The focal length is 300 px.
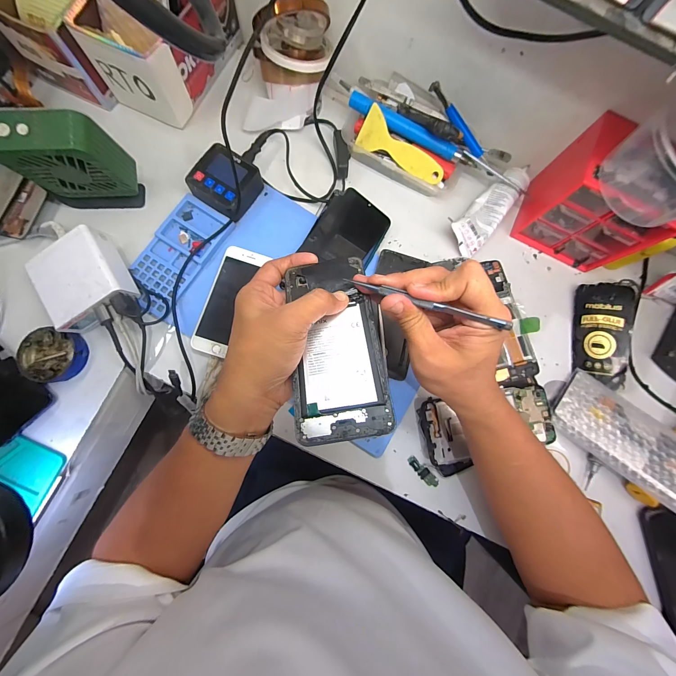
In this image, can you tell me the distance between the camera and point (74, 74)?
361 mm

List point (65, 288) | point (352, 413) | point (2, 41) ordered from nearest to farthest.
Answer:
point (352, 413), point (65, 288), point (2, 41)

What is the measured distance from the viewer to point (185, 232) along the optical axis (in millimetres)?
380

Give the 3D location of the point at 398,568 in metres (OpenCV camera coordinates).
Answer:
(0.062, 0.234, 0.301)

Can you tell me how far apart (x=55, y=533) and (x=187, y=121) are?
1.878ft

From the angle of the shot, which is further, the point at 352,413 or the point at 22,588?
the point at 22,588

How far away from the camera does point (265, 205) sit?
0.398m

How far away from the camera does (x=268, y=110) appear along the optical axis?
0.399 m

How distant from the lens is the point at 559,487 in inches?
10.57

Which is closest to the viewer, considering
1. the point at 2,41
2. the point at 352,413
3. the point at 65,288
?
the point at 352,413

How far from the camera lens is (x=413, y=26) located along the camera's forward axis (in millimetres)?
343

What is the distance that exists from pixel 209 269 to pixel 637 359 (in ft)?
1.897

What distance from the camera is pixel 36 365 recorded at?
1.098 feet

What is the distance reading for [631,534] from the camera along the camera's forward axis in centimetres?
37.3

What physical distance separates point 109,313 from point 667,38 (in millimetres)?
515

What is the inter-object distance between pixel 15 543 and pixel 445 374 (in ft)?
1.160

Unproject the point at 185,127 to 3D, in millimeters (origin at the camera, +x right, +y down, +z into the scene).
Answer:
(-210, -290, 408)

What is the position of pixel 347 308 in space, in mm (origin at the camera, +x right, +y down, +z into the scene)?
(9, -26, 262)

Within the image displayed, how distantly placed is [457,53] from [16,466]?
27.22 inches

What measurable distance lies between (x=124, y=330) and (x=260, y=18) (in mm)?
389

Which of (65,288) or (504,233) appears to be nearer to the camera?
(65,288)

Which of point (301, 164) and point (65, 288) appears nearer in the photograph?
point (65, 288)

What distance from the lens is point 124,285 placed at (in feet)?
1.098
